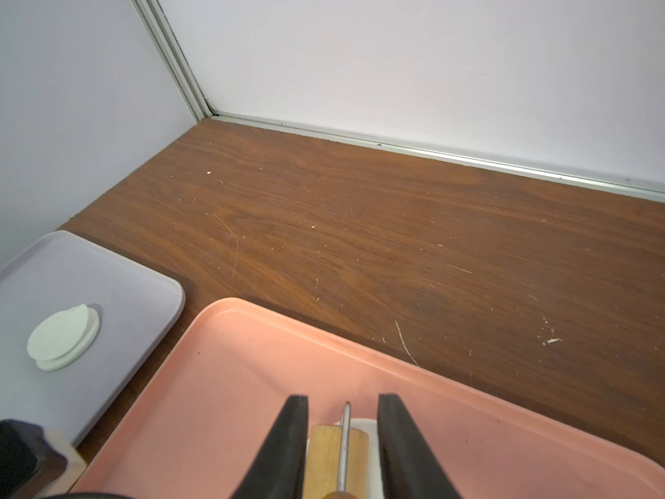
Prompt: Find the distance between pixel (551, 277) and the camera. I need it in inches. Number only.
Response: 10

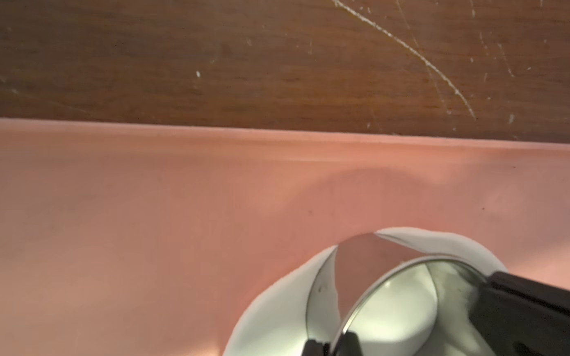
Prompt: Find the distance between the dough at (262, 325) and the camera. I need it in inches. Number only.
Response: 4

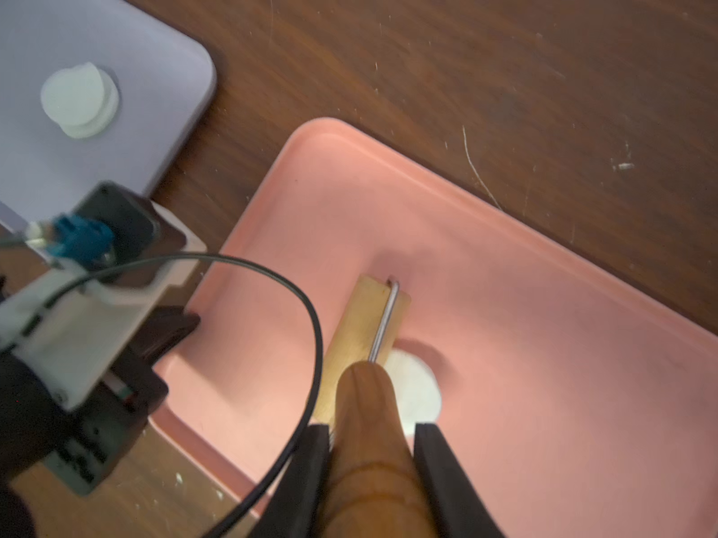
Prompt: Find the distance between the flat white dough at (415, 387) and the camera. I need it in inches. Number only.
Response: 8

